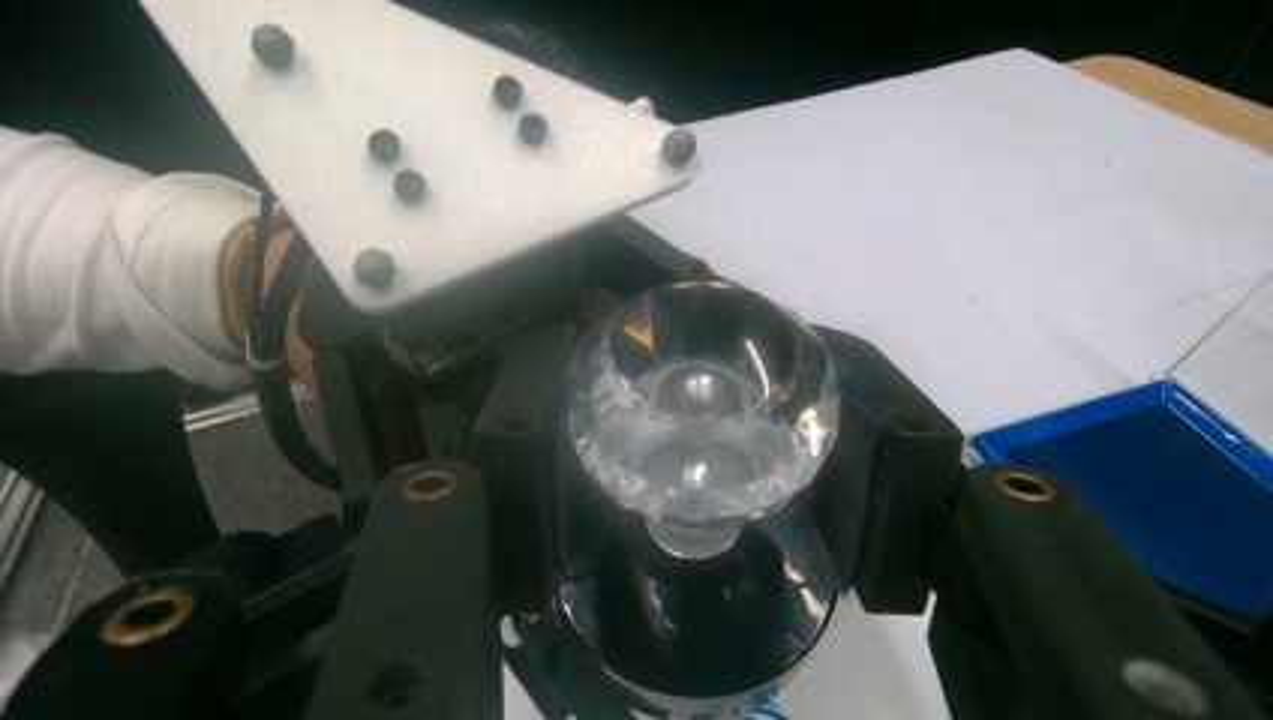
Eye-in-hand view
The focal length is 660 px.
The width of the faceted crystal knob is 31 mm.
